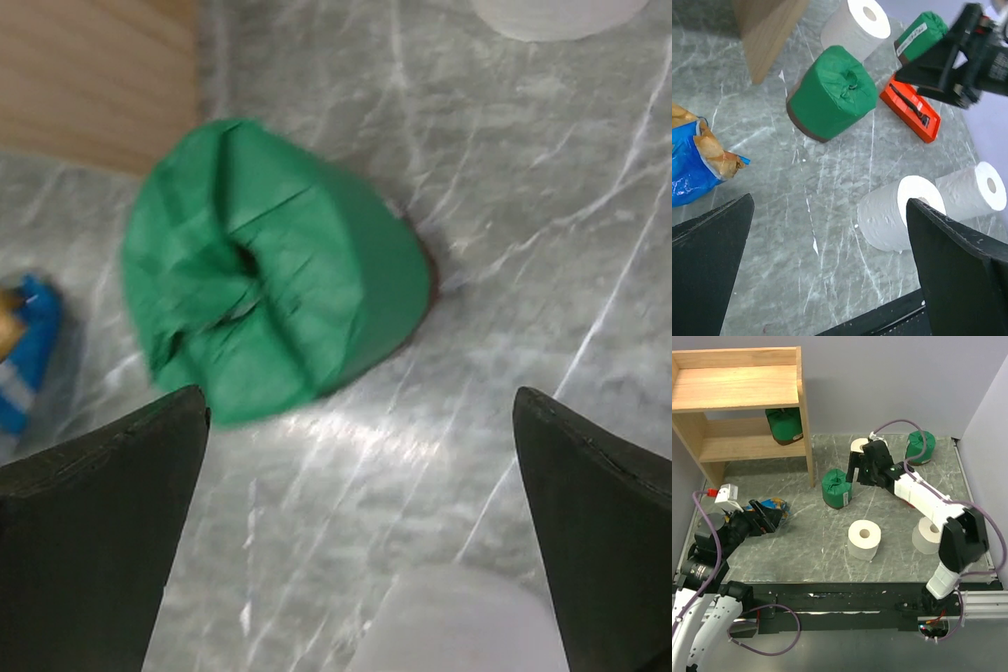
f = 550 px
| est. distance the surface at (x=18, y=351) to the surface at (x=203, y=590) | 7.8 inches. |
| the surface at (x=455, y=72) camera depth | 11.2 inches. |
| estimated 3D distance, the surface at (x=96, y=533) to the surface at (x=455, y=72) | 10.8 inches. |
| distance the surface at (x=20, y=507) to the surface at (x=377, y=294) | 6.0 inches. |
